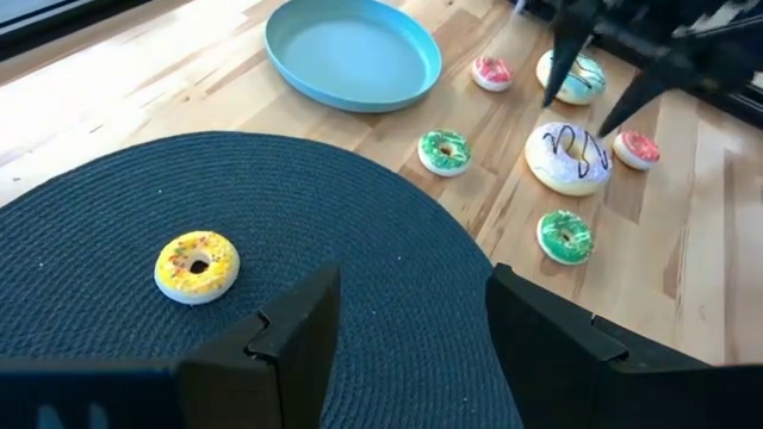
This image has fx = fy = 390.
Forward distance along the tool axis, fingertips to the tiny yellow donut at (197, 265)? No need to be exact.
14 centimetres
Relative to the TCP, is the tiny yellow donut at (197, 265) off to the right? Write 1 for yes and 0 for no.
0
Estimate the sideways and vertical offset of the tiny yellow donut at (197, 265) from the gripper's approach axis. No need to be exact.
left by 14 centimetres; down by 6 centimetres
